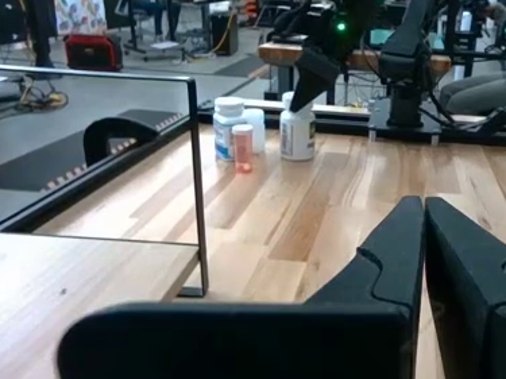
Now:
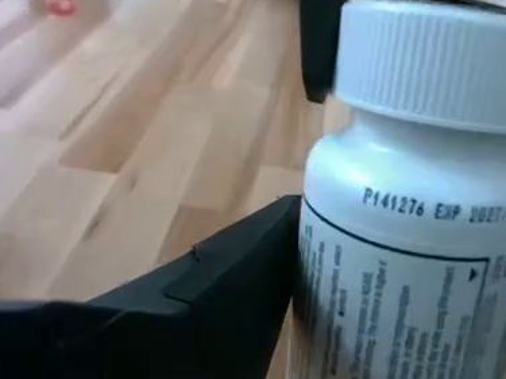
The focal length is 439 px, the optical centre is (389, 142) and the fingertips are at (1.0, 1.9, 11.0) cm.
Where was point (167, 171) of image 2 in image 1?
[338, 259]
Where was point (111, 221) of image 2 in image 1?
[310, 289]
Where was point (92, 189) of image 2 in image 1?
[293, 271]
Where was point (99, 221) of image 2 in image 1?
[302, 290]
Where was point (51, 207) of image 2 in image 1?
[271, 283]
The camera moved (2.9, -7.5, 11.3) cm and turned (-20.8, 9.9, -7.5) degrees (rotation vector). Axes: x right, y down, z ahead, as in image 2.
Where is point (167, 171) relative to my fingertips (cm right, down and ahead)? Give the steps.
Same point in image 1: (338, 259)
Lens distortion: small
Without the rotation = (338, 259) rotated by (20.8, -9.9, 7.5) degrees = (256, 85)
Parallax in x = 256 − 167 = 89 px
Pixels from centre = 256 − 389 = -133 px
Depth = (focal length × move right − pixels from centre × move ahead) ÷ parallax = (439 × 2.9 − (-133) × 11.3) ÷ 89 = (1273.1 − (-1502.9)) ÷ 89 = 2776 ÷ 89 = 31.2 cm
Right of the camera ≈ -16.0 cm
Down from the camera ≈ 2.1 cm
Offset = (right, down, depth) − fingertips = (-16.0, 2.1, 31.2) − (1.0, 1.9, 11.0) = (-17.0, 0.2, 20.2) cm
Between the fingers? no
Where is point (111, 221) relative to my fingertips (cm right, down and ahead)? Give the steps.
Same point in image 1: (310, 289)
Lens distortion: small
Without the rotation = (310, 289) rotated by (20.8, -9.9, 7.5) degrees = (225, 111)
Parallax in x = 225 − 111 = 114 px
Pixels from centre = 225 − 389 = -164 px
Depth = (focal length × move right − pixels from centre × move ahead) ÷ parallax = (439 × 2.9 − (-164) × 11.3) ÷ 114 = (1273.1 − (-1853.2)) ÷ 114 = 3126.3 ÷ 114 = 27.4 cm
Right of the camera ≈ -17.6 cm
Down from the camera ≈ 5.0 cm
Offset = (right, down, depth) − fingertips = (-17.6, 5.0, 27.4) − (1.0, 1.9, 11.0) = (-18.6, 3.1, 16.4) cm
Between the fingers? no
